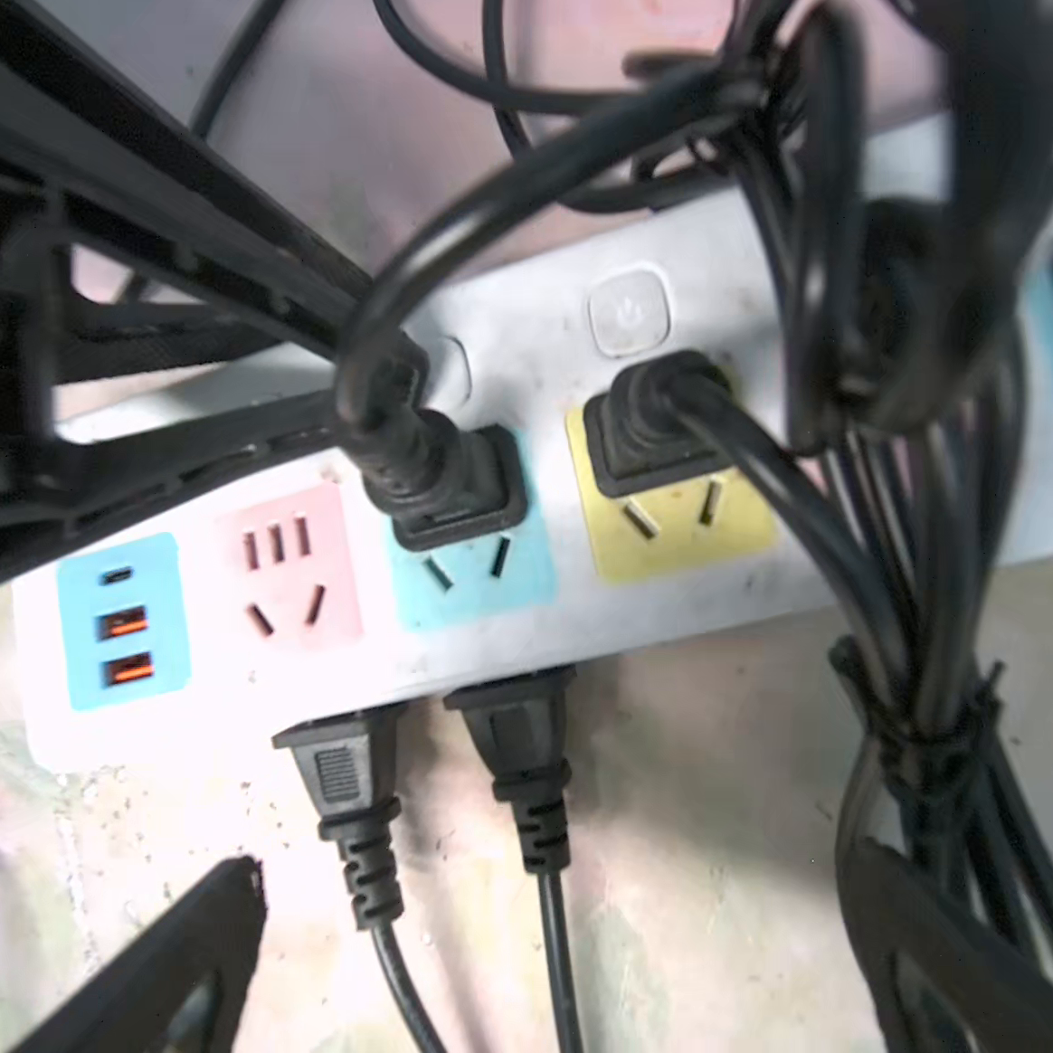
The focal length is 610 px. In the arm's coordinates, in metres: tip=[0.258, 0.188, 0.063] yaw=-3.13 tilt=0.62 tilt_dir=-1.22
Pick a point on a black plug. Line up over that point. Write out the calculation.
Black plug: at (643, 448)
Where the gripper would land: (588, 782)
Offset right in the image ~ 0.016 m
Offset up in the image ~ 0.065 m
Image right, in the arm's axes = (cos(yaw), sin(yaw)) = (cos(-3.13), sin(-3.13)) = (-1.000, -0.012)
Image up, in the arm's axes = (-sin(yaw), cos(yaw)) = (0.012, -1.000)
Move = offset right * image right + offset up * image up = 0.016 * (-1.000, -0.012) + 0.065 * (0.012, -1.000) = (-0.015, -0.065) m
New position = tip + move = (0.258, 0.188) + (-0.015, -0.065) = (0.243, 0.123) m
Distance to move = sqrt((-0.015)**2 + (-0.065)**2) = 0.067 m
Already lined up (within 0.02 m)? 0.067 >= 0.02, so no
